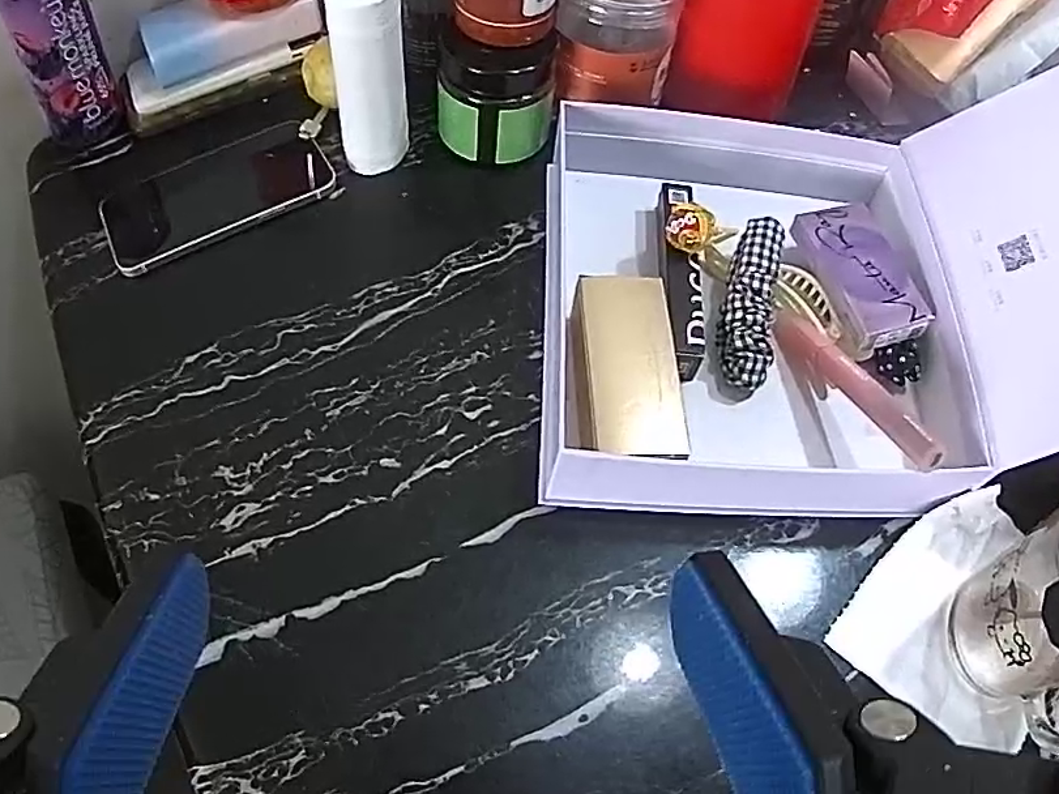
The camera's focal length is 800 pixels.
If the items were listed from top to bottom as they appear in the image, would the white bottle at pixel (366, 30) come before the phone?
=> yes
To slide the white bottle at pixel (366, 30) to the nearest side edge of the photo, which way should it move, left or right?
=> left
Which side of the frame should the arm head for if it wants to touch the white bottle at pixel (366, 30): left or right?
=> left
